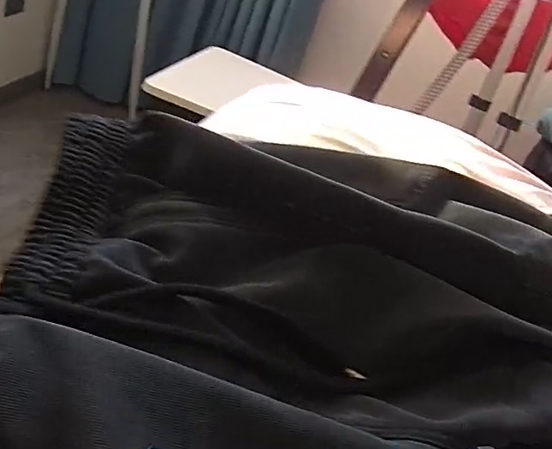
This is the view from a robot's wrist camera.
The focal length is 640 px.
(1) Measure the straight-line distance from point [484, 93] to point [161, 285]. In cm, please. A rough figure will do.
Solution: ~123 centimetres.
(2) Measure the straight-line distance from point [424, 320] to point [442, 410]. In cm, please. A rough figure will do.
Solution: ~6 centimetres.
(3) Measure the straight-line distance from point [209, 301] to point [539, 327]. In cm, please. A rough figure will do.
Solution: ~21 centimetres.
(4) Which has the larger depth value, point [272, 48] or point [424, 320]?
Solution: Point [272, 48].
